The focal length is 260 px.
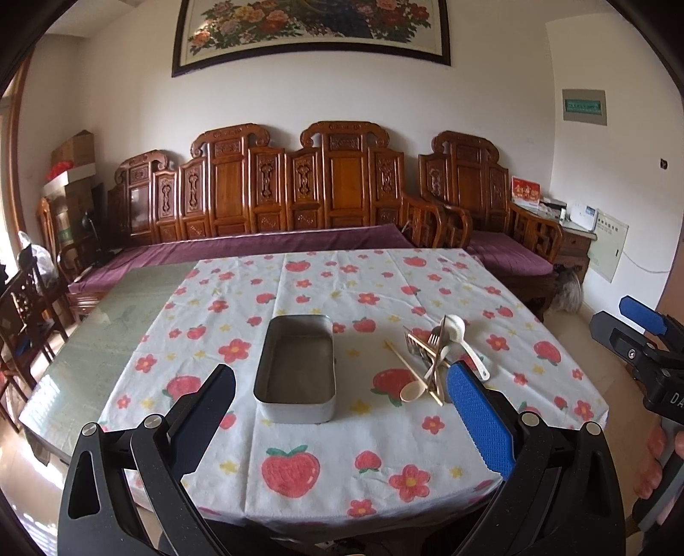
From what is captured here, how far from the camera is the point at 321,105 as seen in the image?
1274 mm

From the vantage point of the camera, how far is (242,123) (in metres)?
1.275

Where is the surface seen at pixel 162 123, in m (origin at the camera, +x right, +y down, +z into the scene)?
(-1.189, -1.108, 1.170)

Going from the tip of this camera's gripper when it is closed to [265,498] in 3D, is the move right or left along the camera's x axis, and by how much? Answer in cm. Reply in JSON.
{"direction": "left", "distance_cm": 9.8}

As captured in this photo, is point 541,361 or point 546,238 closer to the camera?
point 541,361

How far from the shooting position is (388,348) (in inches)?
19.90

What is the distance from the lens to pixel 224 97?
117.1 cm

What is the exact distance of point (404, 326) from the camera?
1.846 ft

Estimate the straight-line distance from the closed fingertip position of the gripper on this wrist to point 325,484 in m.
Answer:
0.262

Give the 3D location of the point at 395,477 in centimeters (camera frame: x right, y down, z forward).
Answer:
(7.1, 24.8, 28.2)

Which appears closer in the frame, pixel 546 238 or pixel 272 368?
pixel 272 368

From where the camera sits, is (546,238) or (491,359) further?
(546,238)

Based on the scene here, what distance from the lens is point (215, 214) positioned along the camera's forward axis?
1427mm

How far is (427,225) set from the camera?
3.722 feet

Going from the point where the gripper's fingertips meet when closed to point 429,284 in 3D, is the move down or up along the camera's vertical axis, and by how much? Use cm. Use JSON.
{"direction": "up", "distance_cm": 5.4}

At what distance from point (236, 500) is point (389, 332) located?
0.427 meters

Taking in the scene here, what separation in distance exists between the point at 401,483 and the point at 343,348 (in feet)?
0.933

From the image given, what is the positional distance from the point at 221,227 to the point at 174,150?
663mm

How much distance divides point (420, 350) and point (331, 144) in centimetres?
132.5

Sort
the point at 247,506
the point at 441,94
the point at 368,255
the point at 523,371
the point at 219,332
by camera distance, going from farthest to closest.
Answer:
1. the point at 441,94
2. the point at 368,255
3. the point at 219,332
4. the point at 523,371
5. the point at 247,506

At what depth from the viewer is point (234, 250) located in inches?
48.76

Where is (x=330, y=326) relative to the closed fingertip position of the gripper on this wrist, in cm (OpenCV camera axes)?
(-2.0, 3.2, 36.2)

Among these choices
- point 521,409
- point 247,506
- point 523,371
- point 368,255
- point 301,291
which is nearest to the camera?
point 247,506

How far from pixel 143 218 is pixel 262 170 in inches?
36.04

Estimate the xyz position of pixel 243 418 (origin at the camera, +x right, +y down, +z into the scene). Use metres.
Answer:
(-0.155, 0.201, 0.359)

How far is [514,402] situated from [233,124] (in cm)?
179.5

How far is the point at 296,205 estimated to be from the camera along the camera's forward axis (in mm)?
1455
